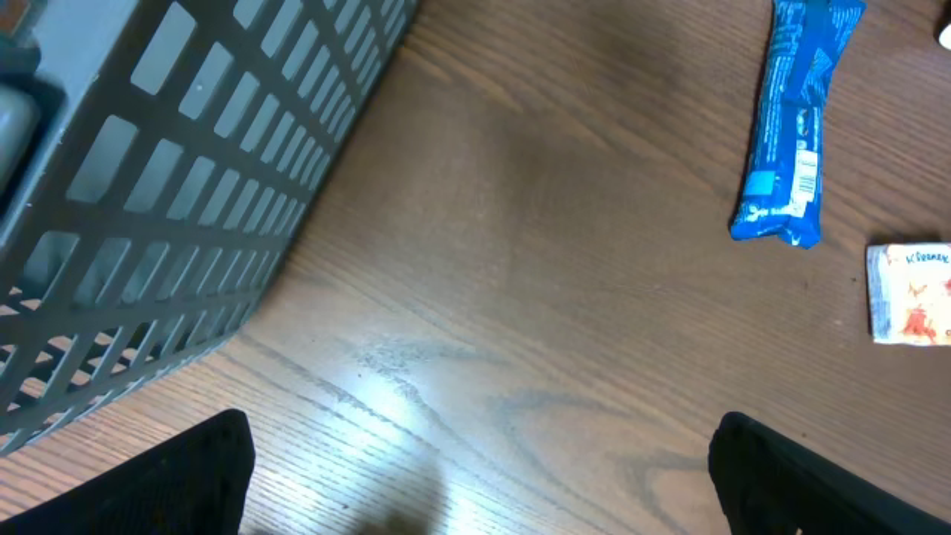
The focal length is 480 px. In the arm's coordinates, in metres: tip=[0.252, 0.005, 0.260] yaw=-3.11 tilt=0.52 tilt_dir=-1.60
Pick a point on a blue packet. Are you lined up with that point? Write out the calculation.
Blue packet: pixel (813, 23)
Spot straight below the gripper: (465, 334)
Error right in the picture: about 0.257 m
Error up in the picture: about 0.234 m
Picture right, in the arm's axes = (cos(yaw), sin(yaw)) = (cos(-3.11), sin(-3.11)) = (-1.000, -0.032)
Picture up, in the arm's axes = (-sin(yaw), cos(yaw)) = (0.032, -1.000)
Move = error right * picture right + error up * picture up = 0.257 * (-1.000, -0.032) + 0.234 * (0.032, -1.000) = (-0.250, -0.242) m
New position = tip + move = (0.252, 0.005) + (-0.250, -0.242) = (0.002, -0.237) m
Distance to move = sqrt((-0.250)^2 + (-0.242)^2) = 0.348 m
Lined up (within 0.02 m)? 0.348 >= 0.02, so no
